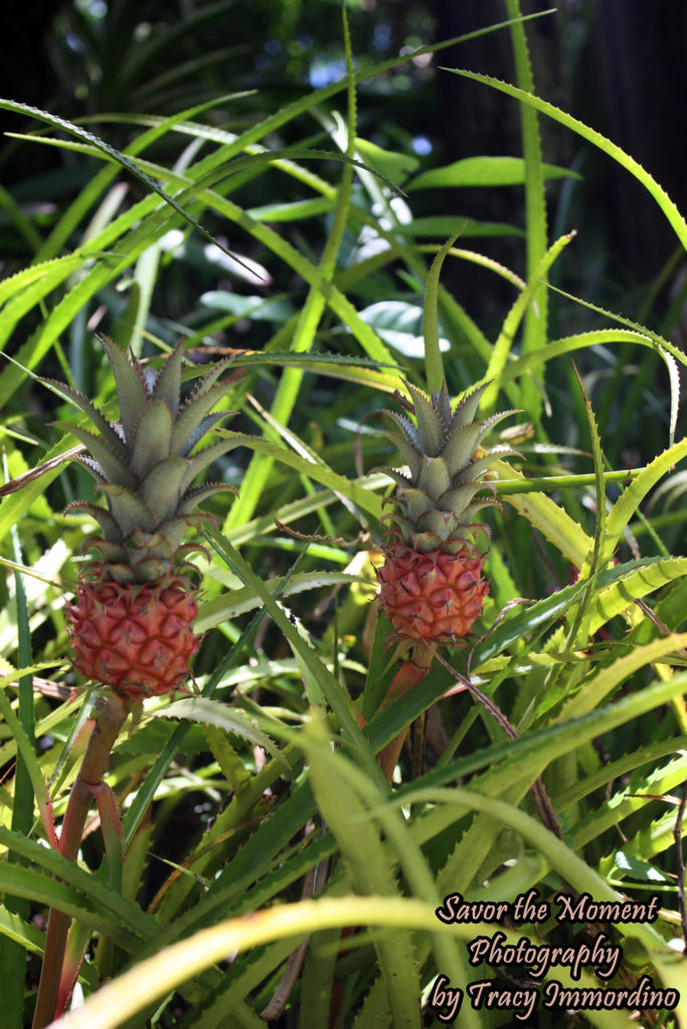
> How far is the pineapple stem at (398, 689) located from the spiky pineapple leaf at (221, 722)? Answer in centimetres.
~11.3 centimetres
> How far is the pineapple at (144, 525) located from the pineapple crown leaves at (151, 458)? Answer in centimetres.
~3.4 centimetres
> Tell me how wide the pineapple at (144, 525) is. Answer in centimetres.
About 6.9 centimetres, judging by the image.
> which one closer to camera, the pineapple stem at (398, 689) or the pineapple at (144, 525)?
That would be the pineapple.
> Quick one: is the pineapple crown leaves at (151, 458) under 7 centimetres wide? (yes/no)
No.
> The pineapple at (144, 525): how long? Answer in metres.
0.179 metres, roughly.
